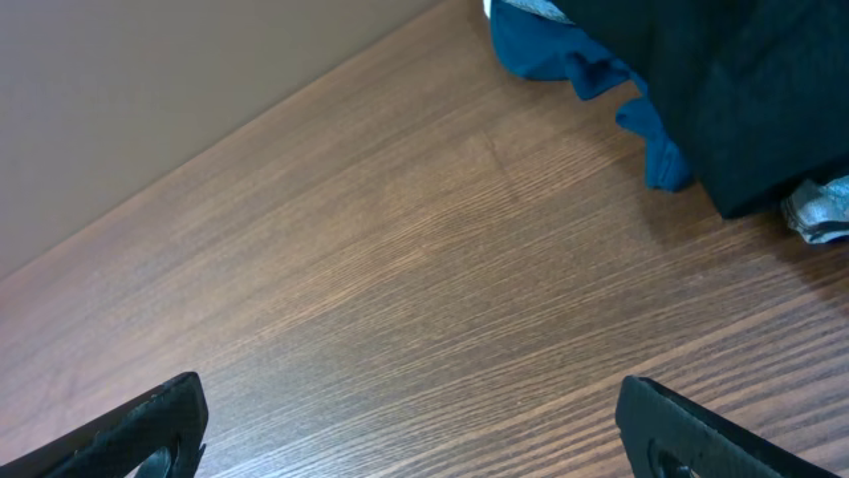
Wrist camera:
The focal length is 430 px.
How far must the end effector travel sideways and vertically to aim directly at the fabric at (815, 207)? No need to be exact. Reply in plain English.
Roughly 17 cm to the right and 1 cm up.
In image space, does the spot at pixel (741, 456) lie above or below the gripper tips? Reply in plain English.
In the photo, the spot at pixel (741, 456) is below the gripper tips.
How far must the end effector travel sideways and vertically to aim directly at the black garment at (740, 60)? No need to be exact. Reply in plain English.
Roughly 14 cm to the right and 6 cm up.
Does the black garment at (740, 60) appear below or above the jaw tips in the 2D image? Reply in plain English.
The black garment at (740, 60) appears above the jaw tips in the 2D image.
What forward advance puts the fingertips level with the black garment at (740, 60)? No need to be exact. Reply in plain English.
Looks like 14 cm.
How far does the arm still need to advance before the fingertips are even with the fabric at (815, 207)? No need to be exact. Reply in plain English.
10 cm ahead.
